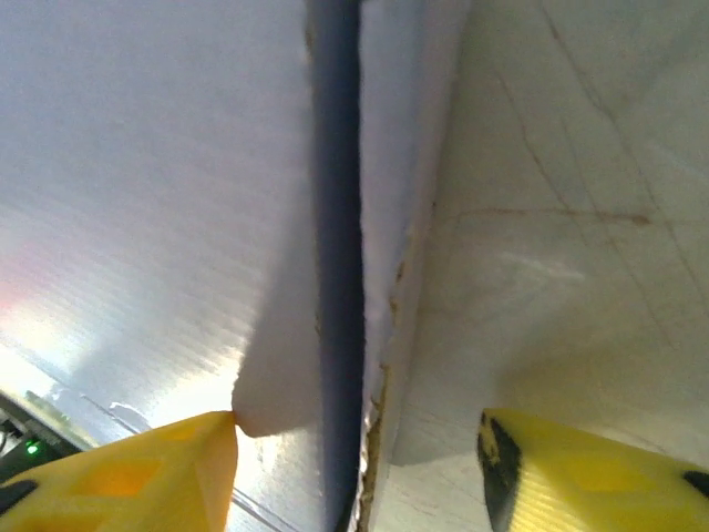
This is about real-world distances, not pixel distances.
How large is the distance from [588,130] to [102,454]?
3.55 inches

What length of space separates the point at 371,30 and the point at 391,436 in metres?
0.098

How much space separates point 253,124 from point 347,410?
3.08 inches

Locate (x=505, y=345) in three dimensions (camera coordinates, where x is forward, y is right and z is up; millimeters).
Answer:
(86, 31, -15)

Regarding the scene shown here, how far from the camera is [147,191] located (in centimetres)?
10.9

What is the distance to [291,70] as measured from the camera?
7.2 cm

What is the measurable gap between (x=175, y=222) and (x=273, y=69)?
0.052 meters

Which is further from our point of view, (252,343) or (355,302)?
(252,343)

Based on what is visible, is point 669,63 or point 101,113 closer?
point 669,63

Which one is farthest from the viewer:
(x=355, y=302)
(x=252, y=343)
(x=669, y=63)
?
(x=252, y=343)

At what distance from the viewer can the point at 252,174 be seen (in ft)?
0.291

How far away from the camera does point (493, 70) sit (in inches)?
2.40

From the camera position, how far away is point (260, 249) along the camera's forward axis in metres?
0.099

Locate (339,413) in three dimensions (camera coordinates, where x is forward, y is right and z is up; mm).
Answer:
(120, -3, -40)

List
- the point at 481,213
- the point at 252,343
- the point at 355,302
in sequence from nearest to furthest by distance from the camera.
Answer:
the point at 481,213 < the point at 355,302 < the point at 252,343

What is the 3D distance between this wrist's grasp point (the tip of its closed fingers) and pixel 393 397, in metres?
0.018

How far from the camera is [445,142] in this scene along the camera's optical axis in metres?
0.070

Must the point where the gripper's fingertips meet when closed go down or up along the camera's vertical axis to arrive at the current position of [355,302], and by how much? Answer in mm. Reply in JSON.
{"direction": "up", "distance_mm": 27}

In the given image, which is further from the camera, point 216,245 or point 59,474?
point 216,245

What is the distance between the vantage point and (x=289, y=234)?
9.2 cm

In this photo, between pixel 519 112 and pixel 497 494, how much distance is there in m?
0.070

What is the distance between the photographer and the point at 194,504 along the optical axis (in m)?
0.073

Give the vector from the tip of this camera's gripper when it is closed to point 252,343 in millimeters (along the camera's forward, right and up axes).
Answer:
(28, -28, 14)

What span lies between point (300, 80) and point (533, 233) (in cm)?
4.6

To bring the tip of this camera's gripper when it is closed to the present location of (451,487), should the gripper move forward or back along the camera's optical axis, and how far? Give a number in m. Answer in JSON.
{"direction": "forward", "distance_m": 0.029}

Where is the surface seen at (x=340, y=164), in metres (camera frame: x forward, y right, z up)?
(0.080, -0.002, 0.019)

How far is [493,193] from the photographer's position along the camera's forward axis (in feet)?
0.232
